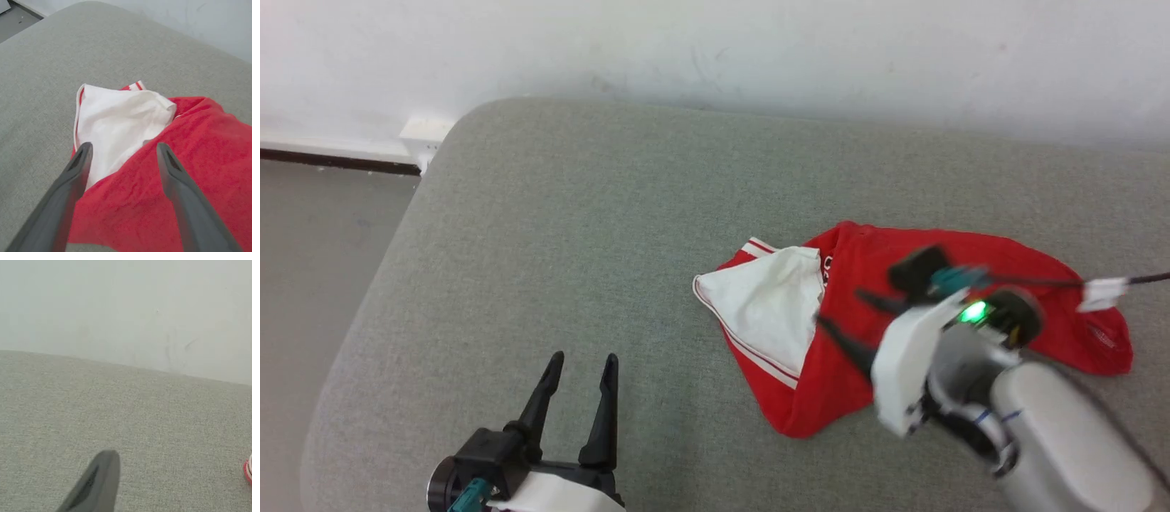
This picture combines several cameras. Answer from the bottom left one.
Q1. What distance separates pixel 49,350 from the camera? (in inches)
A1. 26.4

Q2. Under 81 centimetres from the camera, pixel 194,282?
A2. Yes

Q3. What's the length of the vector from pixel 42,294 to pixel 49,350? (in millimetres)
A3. 98

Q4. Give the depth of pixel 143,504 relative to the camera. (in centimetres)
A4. 24.4

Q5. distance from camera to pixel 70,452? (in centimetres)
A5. 29.5

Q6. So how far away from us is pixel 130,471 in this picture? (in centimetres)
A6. 27.5

